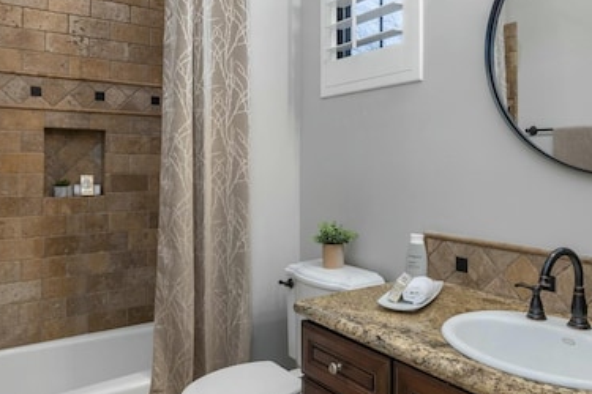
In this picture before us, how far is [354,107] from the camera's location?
2015mm

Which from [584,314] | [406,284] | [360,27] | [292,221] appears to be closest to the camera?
[584,314]

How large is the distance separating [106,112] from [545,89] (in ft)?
7.42

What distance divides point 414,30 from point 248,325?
1.44m

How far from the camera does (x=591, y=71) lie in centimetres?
123

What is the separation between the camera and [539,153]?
1.34m

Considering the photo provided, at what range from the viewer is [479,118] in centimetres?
151

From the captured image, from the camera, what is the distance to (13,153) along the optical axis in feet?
8.25

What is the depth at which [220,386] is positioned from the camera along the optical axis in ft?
5.67

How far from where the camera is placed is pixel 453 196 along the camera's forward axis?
5.28 ft

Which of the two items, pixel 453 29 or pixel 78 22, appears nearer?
pixel 453 29

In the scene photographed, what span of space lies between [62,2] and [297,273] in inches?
76.7

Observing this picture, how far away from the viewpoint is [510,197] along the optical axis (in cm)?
143

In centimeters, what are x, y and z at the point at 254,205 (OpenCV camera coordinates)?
(-19, 4, 229)

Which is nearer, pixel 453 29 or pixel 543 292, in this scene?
pixel 543 292

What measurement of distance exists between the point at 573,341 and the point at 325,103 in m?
1.41

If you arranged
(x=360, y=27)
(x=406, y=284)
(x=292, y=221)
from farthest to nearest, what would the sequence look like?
1. (x=292, y=221)
2. (x=360, y=27)
3. (x=406, y=284)

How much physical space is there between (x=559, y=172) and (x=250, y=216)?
1308mm

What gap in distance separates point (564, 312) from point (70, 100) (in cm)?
250

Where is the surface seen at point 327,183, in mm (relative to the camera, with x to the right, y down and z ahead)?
(149, -65, 2204)

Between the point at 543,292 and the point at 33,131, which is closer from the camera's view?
the point at 543,292

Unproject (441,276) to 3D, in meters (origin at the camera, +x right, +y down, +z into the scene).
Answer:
(0.50, 0.27, 1.64)

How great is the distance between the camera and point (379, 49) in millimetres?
1841
